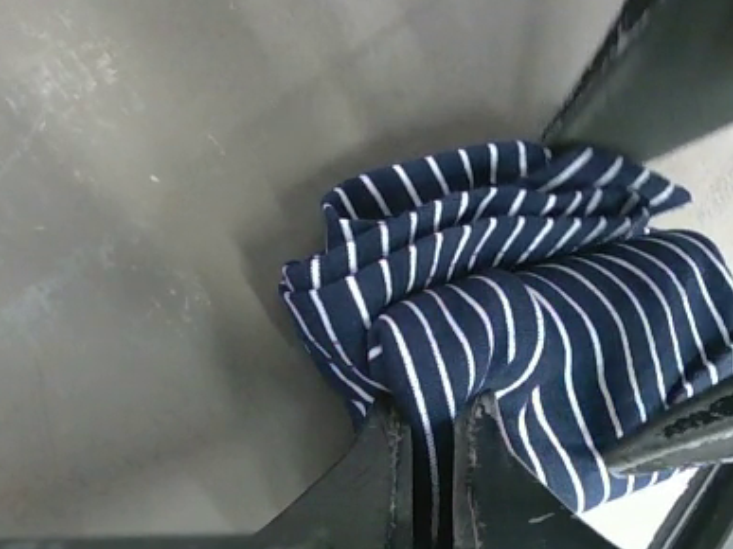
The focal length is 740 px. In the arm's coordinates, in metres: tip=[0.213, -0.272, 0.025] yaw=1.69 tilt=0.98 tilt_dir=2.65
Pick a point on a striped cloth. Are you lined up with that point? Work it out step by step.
Striped cloth: at (504, 269)
Where the gripper would land, going straight down: (386, 393)
Error right in the image ≈ 0.014 m
Error up in the image ≈ 0.027 m
Image right, in the arm's axes = (cos(yaw), sin(yaw)) = (cos(1.69), sin(1.69)) = (-0.119, 0.993)
Image up, in the arm's axes = (-sin(yaw), cos(yaw)) = (-0.993, -0.119)
Move = error right * image right + error up * image up = 0.014 * (-0.119, 0.993) + 0.027 * (-0.993, -0.119) = (-0.028, 0.011) m
Goal = tip + move = (0.213, -0.272) + (-0.028, 0.011) = (0.185, -0.261) m
Distance to move = sqrt((-0.028)^2 + 0.011^2) = 0.030 m
Lined up (within 0.02 m)? 0.030 >= 0.02, so no
